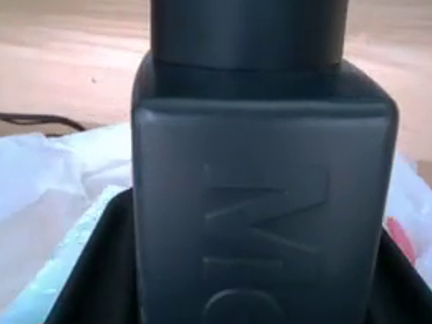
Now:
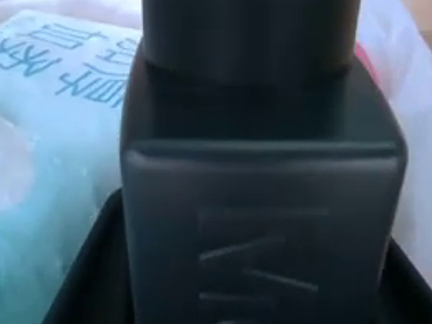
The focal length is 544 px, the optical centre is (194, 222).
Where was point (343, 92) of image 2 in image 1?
on the gripper
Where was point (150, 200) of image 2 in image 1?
on the gripper
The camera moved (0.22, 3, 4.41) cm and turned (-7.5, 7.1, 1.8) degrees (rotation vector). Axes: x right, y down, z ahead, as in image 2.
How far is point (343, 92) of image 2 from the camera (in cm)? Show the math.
In image 1: it moves with the camera, so can't triangulate
Estimated depth ≈ 7.3 cm
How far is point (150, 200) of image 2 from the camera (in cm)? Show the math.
In image 1: it moves with the camera, so can't triangulate
Estimated depth ≈ 6.7 cm
